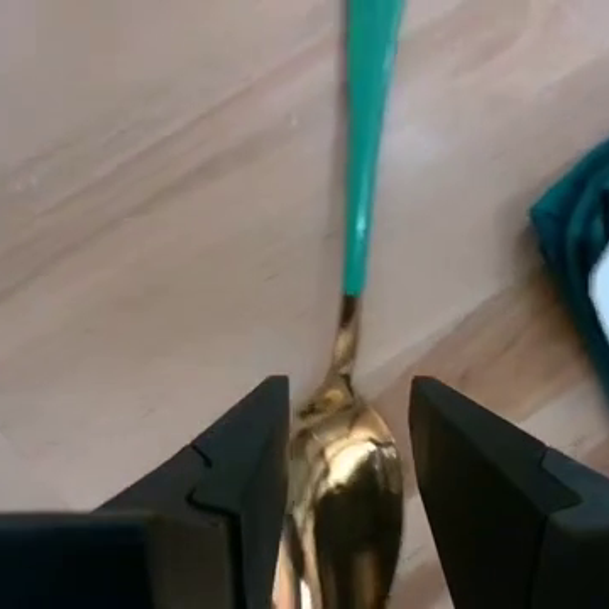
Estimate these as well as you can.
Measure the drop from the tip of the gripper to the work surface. approximately 3.7 cm
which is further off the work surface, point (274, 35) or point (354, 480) point (354, 480)
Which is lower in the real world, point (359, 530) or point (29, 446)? point (29, 446)
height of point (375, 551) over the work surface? approximately 2.4 cm
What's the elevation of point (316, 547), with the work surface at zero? approximately 2.3 cm
